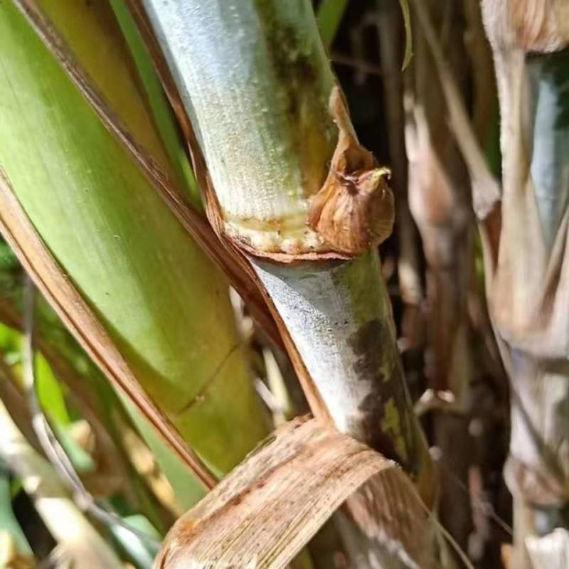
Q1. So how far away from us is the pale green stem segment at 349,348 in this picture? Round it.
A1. 0.30 metres

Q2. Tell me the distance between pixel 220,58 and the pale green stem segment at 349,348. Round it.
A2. 0.08 metres

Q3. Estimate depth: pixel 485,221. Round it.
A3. 0.34 metres

